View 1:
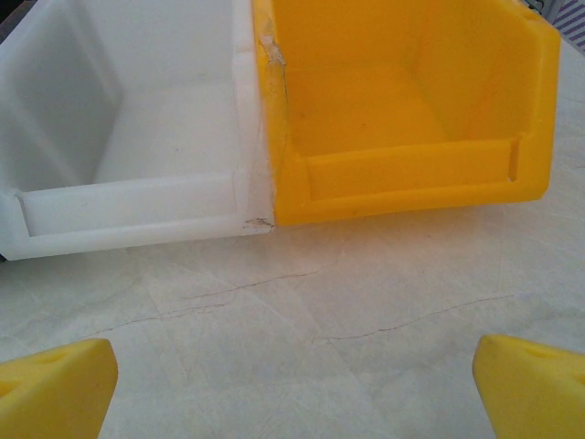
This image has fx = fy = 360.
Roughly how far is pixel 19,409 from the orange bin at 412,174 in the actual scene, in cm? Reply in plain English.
Pixel 19,409 and the orange bin at 412,174 sit about 14.5 cm from each other.
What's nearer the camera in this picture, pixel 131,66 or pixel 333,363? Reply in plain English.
Between pixel 131,66 and pixel 333,363, the lens is nearest to pixel 333,363.
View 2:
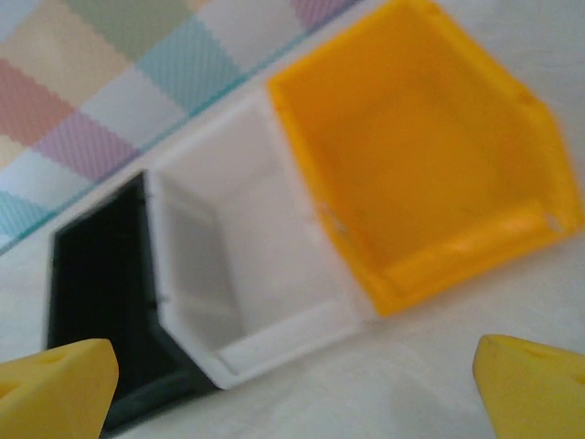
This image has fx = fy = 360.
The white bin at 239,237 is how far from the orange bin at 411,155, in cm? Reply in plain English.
The distance from the orange bin at 411,155 to the white bin at 239,237 is 16.3 cm.
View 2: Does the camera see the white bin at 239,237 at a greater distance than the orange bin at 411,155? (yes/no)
yes
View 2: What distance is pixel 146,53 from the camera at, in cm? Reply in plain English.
The camera sees pixel 146,53 at a depth of 38.0 cm.
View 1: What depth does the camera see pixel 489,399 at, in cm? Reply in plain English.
Looking through the camera, pixel 489,399 is about 8.7 cm away.
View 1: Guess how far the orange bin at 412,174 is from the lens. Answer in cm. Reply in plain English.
The depth of the orange bin at 412,174 is 15.2 cm.
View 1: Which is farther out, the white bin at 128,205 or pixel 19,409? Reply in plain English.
Depth comparison of the white bin at 128,205 and pixel 19,409: the farther is the white bin at 128,205.
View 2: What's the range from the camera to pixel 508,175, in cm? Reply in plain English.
In camera coordinates, pixel 508,175 has a depth of 23.1 cm.
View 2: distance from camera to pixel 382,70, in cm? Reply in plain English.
Along the camera's viewing axis, pixel 382,70 is 27.9 cm out.
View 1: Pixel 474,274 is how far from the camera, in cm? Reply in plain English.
The camera sees pixel 474,274 at a depth of 16.5 cm.
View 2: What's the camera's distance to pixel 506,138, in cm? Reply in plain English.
Measured from the camera, pixel 506,138 is 20.5 cm away.
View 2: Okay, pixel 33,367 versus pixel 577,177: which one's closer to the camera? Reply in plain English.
Of pixel 33,367 and pixel 577,177, the lower depth value goes to pixel 33,367.
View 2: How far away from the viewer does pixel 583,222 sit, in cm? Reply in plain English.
The estimated depth of pixel 583,222 from the camera is 18.8 cm.
